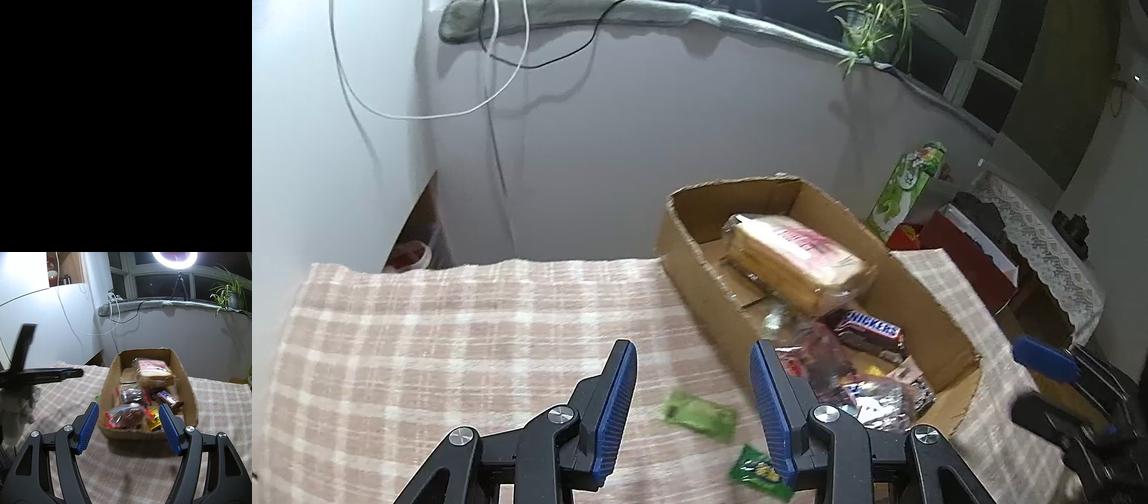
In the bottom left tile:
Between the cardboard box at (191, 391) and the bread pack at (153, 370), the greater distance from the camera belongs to the bread pack.
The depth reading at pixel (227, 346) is 47.7 cm.
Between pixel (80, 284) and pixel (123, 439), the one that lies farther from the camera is pixel (80, 284).
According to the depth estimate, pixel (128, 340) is 74.1 cm from the camera.
